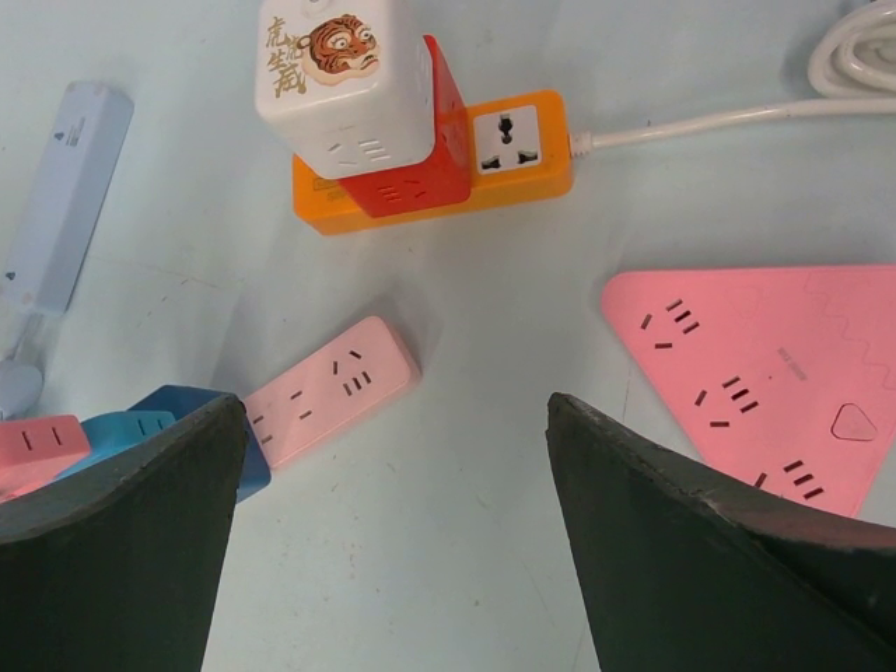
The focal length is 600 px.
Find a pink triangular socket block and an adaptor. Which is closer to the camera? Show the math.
Pink triangular socket block: pixel (786, 353), depth ≈ 25.5 cm
Adaptor: pixel (345, 69), depth ≈ 21.3 cm
Depths: 21.3 < 25.5
Answer: adaptor
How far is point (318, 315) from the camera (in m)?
0.375
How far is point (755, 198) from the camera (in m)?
0.304
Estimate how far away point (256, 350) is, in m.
0.385
